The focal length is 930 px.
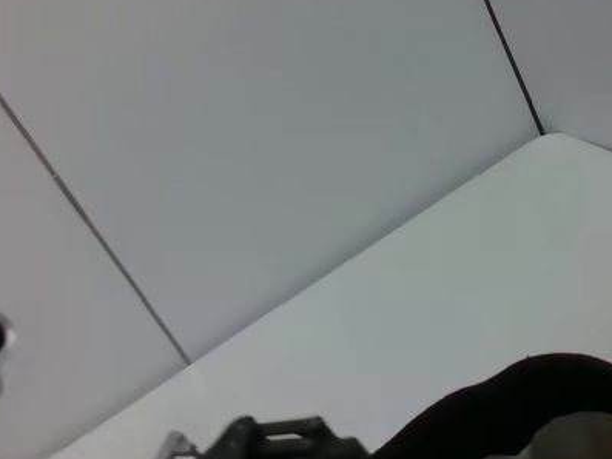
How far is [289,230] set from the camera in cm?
82.3

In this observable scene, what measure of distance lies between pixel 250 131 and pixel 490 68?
0.228 meters

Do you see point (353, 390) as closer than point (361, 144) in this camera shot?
Yes

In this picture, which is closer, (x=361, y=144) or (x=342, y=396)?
(x=342, y=396)

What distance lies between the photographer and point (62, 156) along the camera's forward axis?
742mm

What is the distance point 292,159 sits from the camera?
2.628ft

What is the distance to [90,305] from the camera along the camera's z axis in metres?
0.790

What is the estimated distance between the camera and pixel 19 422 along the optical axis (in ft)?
2.646

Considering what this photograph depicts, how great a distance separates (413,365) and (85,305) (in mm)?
283

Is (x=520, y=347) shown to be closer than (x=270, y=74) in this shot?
Yes

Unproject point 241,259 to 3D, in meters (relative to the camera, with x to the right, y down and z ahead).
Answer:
(-0.056, 0.026, 0.818)

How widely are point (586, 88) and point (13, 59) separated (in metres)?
0.446

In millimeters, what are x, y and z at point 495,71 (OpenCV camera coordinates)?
(172, -144, 831)

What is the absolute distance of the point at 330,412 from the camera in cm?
67.8

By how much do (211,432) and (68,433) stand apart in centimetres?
15.8

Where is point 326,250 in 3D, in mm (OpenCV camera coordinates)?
(18, 19, 841)

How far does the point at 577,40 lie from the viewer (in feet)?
2.340

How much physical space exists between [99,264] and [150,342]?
8.6 cm

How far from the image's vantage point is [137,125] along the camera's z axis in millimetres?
752

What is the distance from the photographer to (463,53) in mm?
816

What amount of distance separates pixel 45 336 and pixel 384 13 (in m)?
0.385
